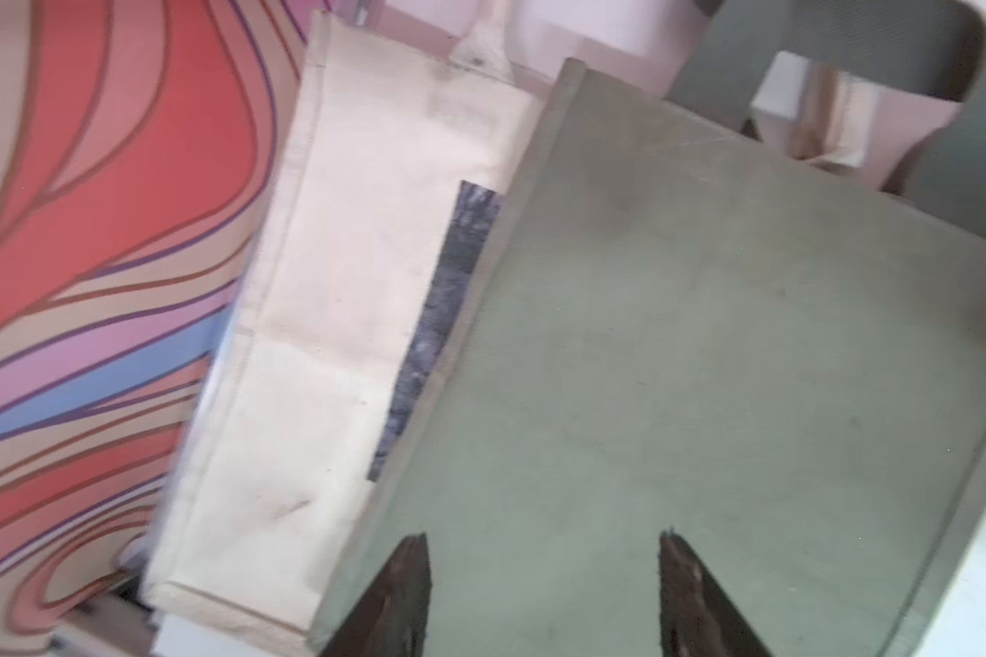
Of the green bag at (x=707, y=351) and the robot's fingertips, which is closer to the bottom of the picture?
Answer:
The robot's fingertips are nearer the bottom of the picture than the green bag at (x=707, y=351).
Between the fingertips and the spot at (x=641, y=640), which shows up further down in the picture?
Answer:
In the picture, the spot at (x=641, y=640) appears further down.
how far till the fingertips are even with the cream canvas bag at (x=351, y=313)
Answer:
In the pointing direction, the distance still to close between the jaws and the cream canvas bag at (x=351, y=313) is 0.178 m.
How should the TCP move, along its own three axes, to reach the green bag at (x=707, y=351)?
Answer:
The TCP reaches the green bag at (x=707, y=351) after a tool-frame translation of 0.083 m to the right, 0.046 m down and 0.139 m forward.
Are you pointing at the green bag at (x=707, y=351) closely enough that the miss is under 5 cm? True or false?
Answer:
False
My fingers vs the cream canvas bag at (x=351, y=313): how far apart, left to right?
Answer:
The lateral move that lines the hand up with the cream canvas bag at (x=351, y=313) is 0.106 m to the left.
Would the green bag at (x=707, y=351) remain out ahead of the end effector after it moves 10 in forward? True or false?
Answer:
False
